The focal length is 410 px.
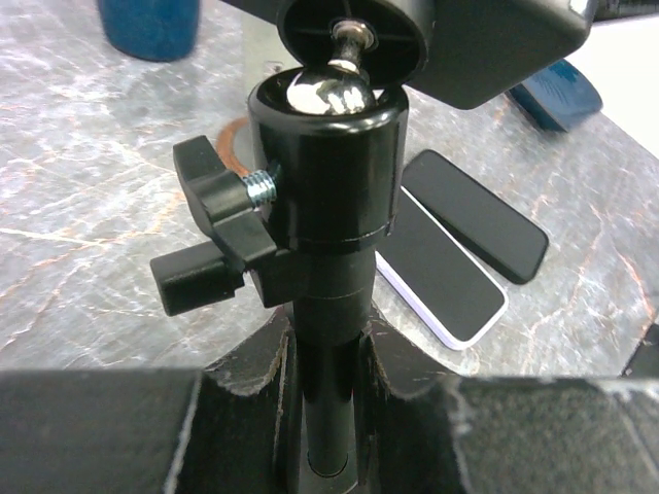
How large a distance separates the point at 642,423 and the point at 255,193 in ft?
0.185

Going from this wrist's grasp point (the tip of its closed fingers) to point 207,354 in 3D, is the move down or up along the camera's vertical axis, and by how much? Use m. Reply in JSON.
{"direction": "down", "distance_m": 0.044}

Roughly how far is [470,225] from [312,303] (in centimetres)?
29.9

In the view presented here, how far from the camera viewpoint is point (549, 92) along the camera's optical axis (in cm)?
53.5

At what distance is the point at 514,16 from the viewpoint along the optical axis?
0.069 metres

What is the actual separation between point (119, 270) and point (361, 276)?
0.214 m

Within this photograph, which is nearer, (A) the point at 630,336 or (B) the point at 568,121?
(A) the point at 630,336

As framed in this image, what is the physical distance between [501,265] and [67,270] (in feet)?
1.056

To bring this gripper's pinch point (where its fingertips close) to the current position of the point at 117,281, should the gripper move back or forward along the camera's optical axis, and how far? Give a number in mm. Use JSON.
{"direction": "forward", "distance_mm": 95}

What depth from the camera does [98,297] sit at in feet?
0.772

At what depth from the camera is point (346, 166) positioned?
6.4 centimetres

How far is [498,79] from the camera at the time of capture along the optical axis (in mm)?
81

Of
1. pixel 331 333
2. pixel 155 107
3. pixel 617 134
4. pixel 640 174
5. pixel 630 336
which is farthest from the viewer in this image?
pixel 617 134

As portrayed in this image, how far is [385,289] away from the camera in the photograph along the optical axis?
11.95 inches

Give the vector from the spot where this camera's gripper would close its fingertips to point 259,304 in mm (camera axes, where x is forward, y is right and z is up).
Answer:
(116, -48, -18)

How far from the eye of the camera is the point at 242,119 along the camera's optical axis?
34.6cm

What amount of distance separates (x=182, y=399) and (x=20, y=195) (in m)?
0.293

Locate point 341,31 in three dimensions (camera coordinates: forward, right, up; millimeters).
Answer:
(71, 1, 38)

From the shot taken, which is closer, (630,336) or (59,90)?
(59,90)

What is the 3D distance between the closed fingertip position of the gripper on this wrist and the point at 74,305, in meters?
0.168

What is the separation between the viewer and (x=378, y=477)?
0.073 metres

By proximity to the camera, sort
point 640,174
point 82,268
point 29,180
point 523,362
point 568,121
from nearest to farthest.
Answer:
point 82,268 → point 29,180 → point 523,362 → point 568,121 → point 640,174

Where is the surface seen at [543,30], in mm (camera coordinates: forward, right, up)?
(69, 36, 38)

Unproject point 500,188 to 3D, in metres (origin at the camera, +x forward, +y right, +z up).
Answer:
(0.423, 0.174, 0.063)

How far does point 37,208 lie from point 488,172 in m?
0.400

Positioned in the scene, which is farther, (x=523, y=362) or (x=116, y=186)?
(x=523, y=362)

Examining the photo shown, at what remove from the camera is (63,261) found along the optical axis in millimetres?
240
